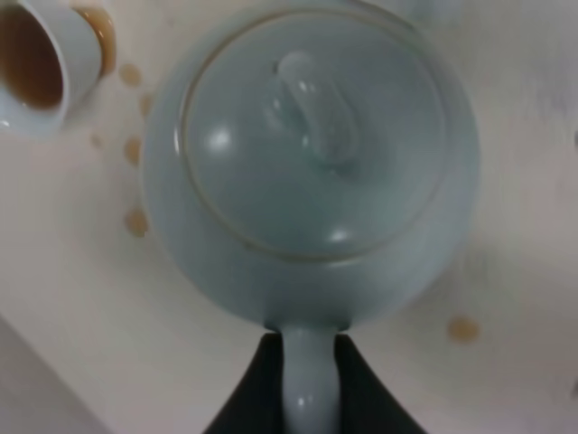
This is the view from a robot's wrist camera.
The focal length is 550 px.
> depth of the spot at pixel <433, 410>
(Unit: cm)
25.9 cm
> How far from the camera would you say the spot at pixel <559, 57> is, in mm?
174 mm
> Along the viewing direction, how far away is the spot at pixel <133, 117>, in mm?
252 mm
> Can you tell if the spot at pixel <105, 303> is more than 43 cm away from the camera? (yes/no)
no
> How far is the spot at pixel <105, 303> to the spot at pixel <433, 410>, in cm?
18.9 cm
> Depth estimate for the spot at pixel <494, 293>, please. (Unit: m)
0.221 m
